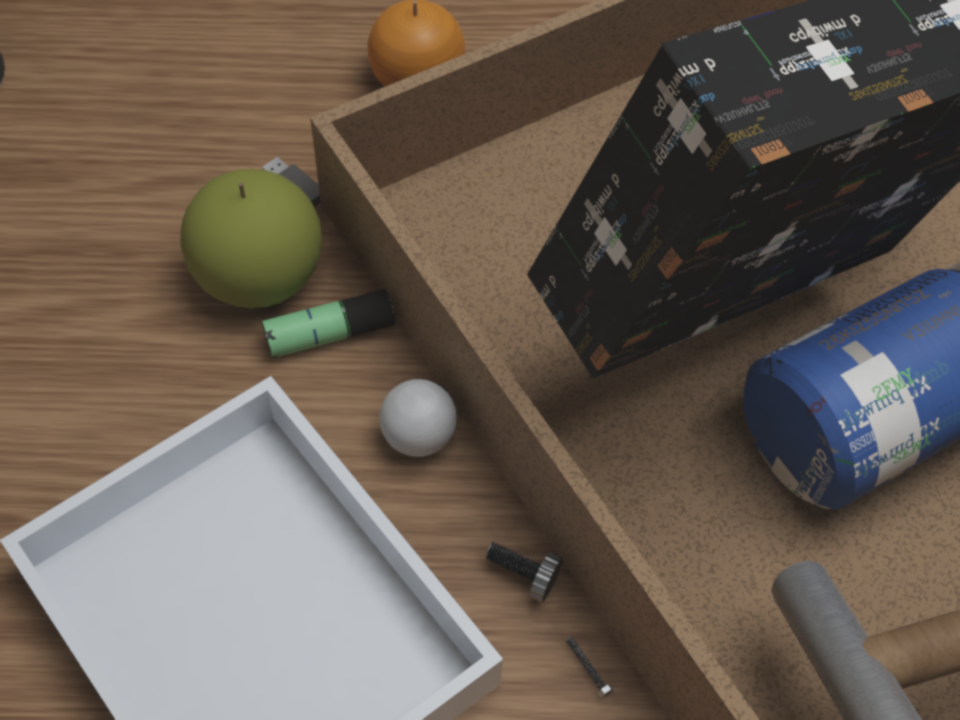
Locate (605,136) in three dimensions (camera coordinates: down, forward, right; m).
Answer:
(-0.137, 0.840, 0.077)

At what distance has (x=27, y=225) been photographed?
0.798 meters

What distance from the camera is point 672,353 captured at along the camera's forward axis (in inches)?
29.62

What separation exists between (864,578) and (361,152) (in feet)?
1.175

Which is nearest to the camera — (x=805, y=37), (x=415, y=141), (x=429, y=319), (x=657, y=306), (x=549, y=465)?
(x=805, y=37)

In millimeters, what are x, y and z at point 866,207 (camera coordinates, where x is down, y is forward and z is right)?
(-70, 630, 178)

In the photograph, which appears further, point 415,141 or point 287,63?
point 287,63

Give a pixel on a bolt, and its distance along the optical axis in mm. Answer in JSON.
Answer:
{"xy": [589, 668], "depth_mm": 650}

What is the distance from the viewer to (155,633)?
0.658 meters

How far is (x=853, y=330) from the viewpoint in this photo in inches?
26.25

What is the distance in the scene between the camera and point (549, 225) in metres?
0.801

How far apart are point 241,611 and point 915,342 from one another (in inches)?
13.82

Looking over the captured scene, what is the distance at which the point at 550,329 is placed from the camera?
76.0 centimetres

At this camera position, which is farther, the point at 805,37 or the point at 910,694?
the point at 910,694

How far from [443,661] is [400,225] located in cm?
22.1

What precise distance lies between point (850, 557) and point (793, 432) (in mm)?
74

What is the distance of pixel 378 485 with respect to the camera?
0.708 meters

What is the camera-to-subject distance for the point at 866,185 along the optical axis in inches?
23.57
